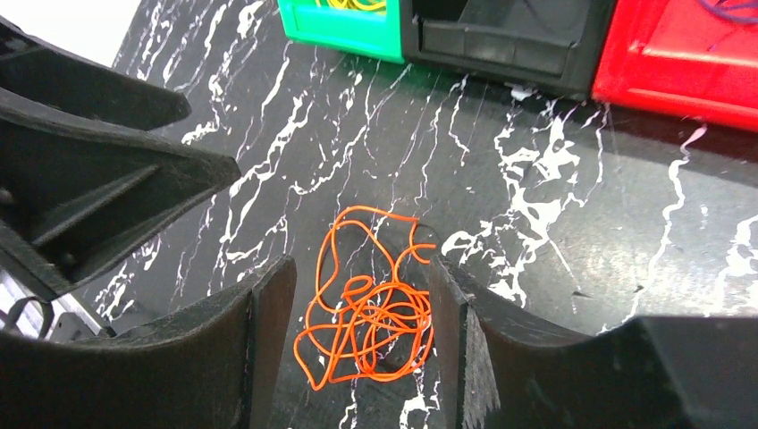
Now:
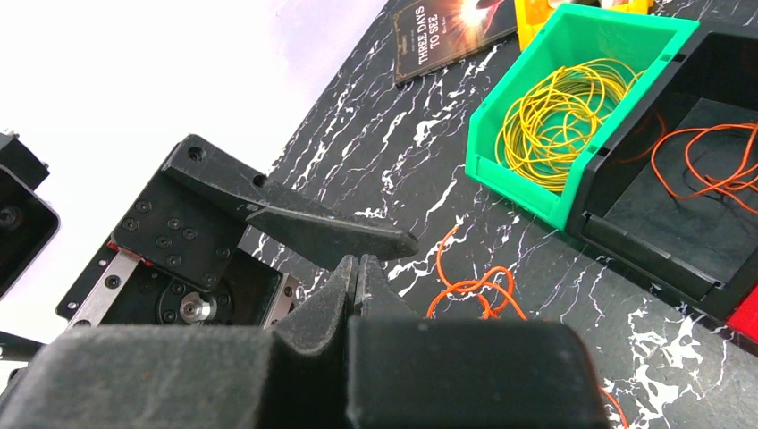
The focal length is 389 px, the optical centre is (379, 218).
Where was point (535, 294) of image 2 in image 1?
[391, 153]
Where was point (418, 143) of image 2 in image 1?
[243, 34]
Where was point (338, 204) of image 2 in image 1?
[166, 132]
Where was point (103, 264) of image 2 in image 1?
moved
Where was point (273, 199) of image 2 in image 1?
moved
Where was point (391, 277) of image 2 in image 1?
[232, 194]
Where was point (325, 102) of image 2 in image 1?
[138, 24]
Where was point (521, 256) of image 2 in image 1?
[370, 117]
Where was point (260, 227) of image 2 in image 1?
moved
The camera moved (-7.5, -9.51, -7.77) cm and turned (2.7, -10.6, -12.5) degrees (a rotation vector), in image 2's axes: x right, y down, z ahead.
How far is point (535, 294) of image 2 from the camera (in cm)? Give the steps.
Match in image 1: (391, 153)
Lens distortion: small
Without the rotation = (391, 153) rotated by (-2.7, 10.6, 12.5) degrees = (476, 182)
Parallax in y = 182 − 294 = -112 px
Pixels from centre = 182 − 218 = -36 px
Depth = (focal length × move down − pixels from centre × move ahead) ÷ parallax = (389 × (-9.51) − (-36) × (-7.77)) ÷ (-112) = (-3699.39 − 279.72) ÷ (-112) = -3979.11 ÷ (-112) = 35.5 cm
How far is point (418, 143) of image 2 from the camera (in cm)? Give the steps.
Match in image 1: (243, 34)
Lens distortion: small
Without the rotation = (243, 34) rotated by (-2.7, 10.6, 12.5) degrees = (359, 46)
Parallax in y = 46 − 143 = -97 px
Pixels from centre = 46 − 218 = -172 px
Depth = (focal length × move down − pixels from centre × move ahead) ÷ parallax = (389 × (-9.51) − (-172) × (-7.77)) ÷ (-97) = (-3699.39 − 1336.44) ÷ (-97) = -5035.83 ÷ (-97) = 51.9 cm
